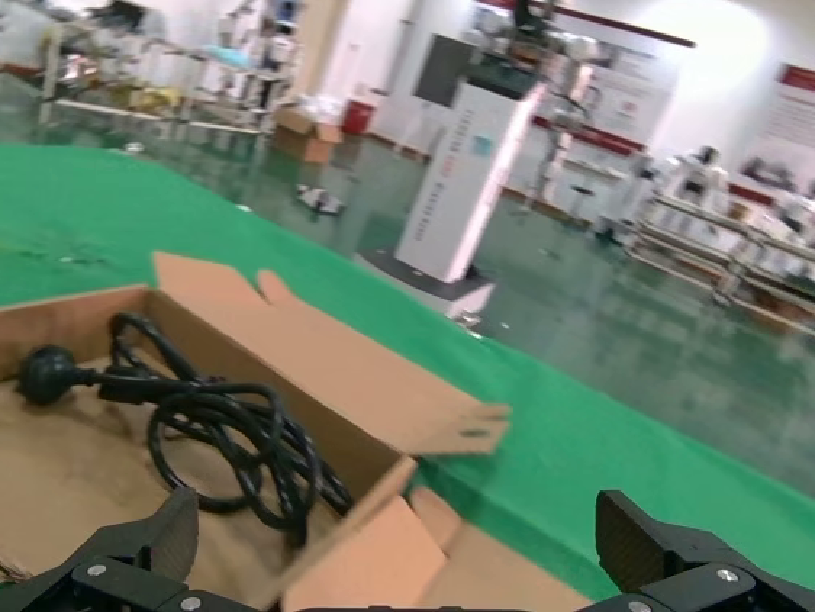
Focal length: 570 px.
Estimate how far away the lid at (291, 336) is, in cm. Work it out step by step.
Physical size: about 30.9 cm
Opposite edges: (155, 259), (490, 450)
Size in the image = sqrt((490 - 155)^2 + (450 - 259)^2) = 386 px
Distance from the camera = focal length * physical size / size in the image = 570 * 30.9 / 386 = 45.6 cm
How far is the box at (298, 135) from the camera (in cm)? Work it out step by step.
Physical size: about 59.0 cm
Opposite edges: (276, 126), (331, 148)
Size in the image = sqrt((331 - 276)^2 + (148 - 126)^2) = 59 px
Distance from the camera = focal length * physical size / size in the image = 570 * 59.0 / 59 = 570.0 cm
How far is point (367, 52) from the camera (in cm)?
646.3
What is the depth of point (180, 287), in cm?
47.0
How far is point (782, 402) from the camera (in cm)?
338.1
